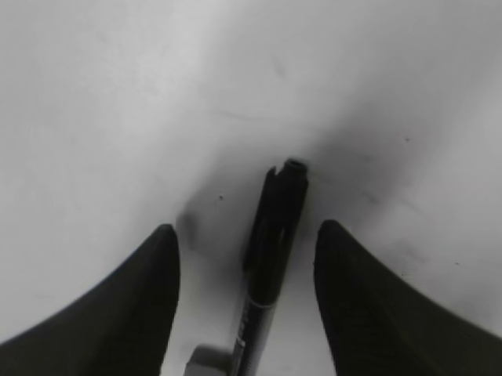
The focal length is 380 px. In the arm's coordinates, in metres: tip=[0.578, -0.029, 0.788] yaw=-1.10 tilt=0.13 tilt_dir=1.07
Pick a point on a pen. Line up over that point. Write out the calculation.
Pen: at (270, 266)
Going straight down, the gripper lands at: (248, 255)
Gap right in the image ~ 0.007 m
Gap up in the image ~ -0.001 m
Image right, in the arm's axes = (cos(yaw), sin(yaw)) = (cos(-1.10), sin(-1.10)) = (0.454, -0.891)
Image up, in the arm's axes = (-sin(yaw), cos(yaw)) = (0.891, 0.454)
Move = gap right * image right + gap up * image up = 0.007 * (0.454, -0.891) + (-0.001) * (0.891, 0.454) = (0.002, -0.007) m
Target = tip + move = (0.578, -0.029) + (0.002, -0.007) = (0.580, -0.036) m
Length of the move = sqrt(0.002**2 + (-0.007)**2) = 0.007 m
Lined up before moving (within 0.02 m)? 0.007 < 0.02, so yes
